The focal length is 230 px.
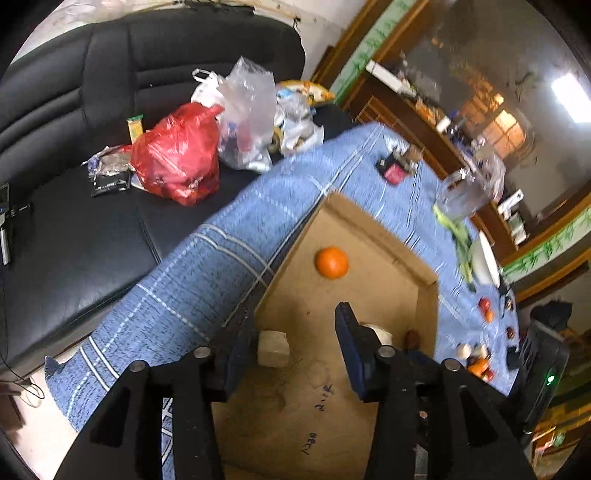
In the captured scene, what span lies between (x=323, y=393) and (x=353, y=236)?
0.189 m

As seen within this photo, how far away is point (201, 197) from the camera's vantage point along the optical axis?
0.568 meters

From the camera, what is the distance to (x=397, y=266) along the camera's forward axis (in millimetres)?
291

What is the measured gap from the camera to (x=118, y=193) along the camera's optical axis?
47.3cm

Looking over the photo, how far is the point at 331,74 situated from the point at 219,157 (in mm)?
1011

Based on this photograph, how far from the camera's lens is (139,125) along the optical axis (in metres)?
0.538

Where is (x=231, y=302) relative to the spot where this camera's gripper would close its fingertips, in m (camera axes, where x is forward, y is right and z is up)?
(0.042, -0.050, -0.008)

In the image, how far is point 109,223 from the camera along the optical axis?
437 millimetres

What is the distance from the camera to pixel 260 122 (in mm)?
587

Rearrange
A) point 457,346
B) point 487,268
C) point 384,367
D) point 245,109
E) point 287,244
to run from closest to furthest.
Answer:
1. point 384,367
2. point 287,244
3. point 457,346
4. point 487,268
5. point 245,109

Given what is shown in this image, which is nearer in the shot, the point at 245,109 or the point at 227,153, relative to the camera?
the point at 245,109

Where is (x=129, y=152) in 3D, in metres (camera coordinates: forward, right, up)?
(0.517, -0.510, 0.297)

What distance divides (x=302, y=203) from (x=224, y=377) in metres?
0.222

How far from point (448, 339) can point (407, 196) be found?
29.2 centimetres

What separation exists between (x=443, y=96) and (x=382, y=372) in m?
1.341

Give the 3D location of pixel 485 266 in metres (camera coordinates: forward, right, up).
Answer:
(0.383, 0.436, -0.040)

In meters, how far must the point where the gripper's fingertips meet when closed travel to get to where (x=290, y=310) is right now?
0.073

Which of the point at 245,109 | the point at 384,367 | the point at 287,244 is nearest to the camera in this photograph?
the point at 384,367

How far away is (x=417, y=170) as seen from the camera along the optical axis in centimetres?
52.2

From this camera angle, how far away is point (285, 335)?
16.3 centimetres

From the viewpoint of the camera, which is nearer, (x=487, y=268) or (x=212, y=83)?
(x=487, y=268)

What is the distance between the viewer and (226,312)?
6.57 inches

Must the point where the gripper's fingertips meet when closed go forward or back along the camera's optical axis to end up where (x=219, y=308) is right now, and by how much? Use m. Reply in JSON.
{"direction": "forward", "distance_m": 0.035}

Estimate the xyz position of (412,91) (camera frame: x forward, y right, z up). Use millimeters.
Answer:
(806, 576, 774)

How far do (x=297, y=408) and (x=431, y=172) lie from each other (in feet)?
2.249

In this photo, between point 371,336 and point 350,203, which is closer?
point 371,336

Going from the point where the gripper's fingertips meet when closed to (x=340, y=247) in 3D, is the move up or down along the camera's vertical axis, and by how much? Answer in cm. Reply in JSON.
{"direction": "up", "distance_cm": 3.7}
